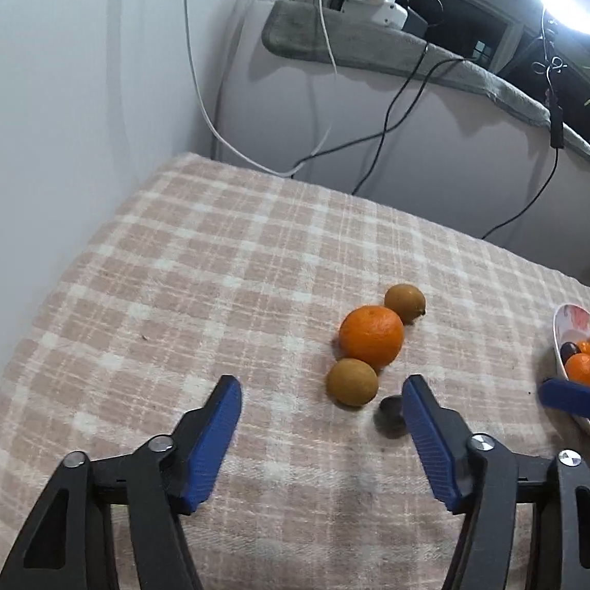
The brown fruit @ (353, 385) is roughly 2.8 cm across.
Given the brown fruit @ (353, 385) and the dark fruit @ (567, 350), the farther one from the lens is the dark fruit.
